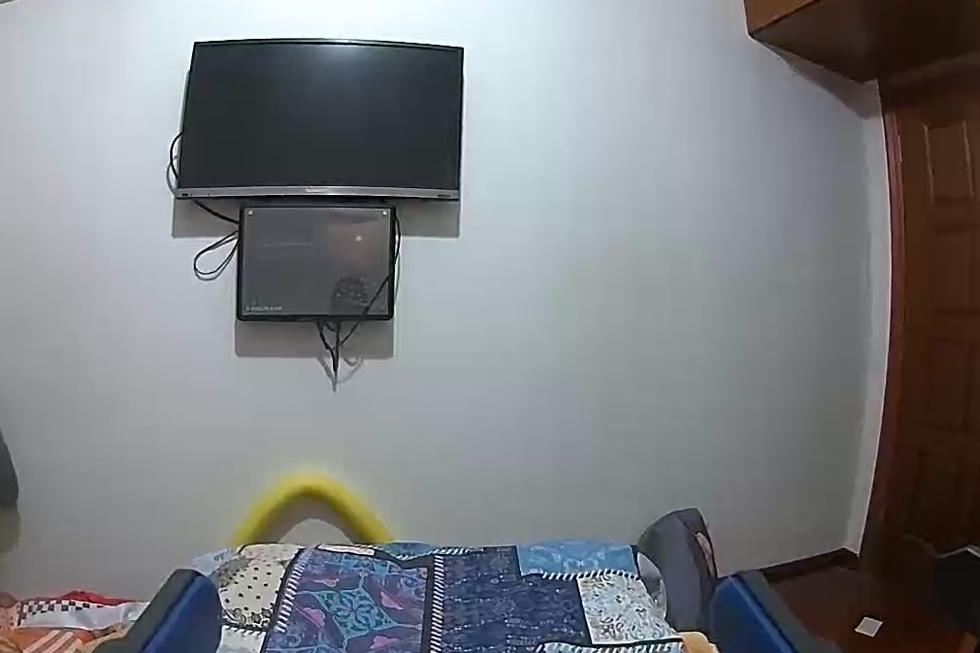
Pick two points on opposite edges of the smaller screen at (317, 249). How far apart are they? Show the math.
Physical size ≈ 30.9 cm
Edge pixels: (316, 327), (318, 203)
Apparent size = √((318 − 316)² + (327 − 203)²) = 124 px
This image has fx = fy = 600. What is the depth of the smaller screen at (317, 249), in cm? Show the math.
Distance from the camera = focal length × physical size ÷ apparent size = 600 × 30.9 ÷ 124 = 149.5 cm
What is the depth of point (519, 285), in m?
1.62
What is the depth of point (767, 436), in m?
1.92
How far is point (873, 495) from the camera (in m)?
2.00
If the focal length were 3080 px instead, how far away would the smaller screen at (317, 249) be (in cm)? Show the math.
Distance from the camera = focal length × physical size ÷ apparent size = 3080 × 30.9 ÷ 124 = 767.5 cm
